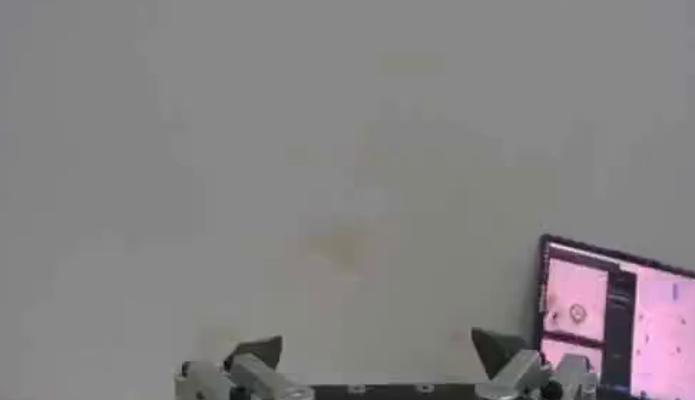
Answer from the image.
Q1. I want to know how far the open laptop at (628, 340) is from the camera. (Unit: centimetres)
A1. Around 72.9 cm.

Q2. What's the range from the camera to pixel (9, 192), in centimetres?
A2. Around 65.5 cm.

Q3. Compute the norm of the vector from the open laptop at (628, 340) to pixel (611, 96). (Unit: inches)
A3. Around 15.9 in.

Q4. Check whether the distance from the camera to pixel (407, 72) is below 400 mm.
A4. No.

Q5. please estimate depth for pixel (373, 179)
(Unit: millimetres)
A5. Around 718 mm.

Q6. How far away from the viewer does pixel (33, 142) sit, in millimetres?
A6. Around 661 mm.

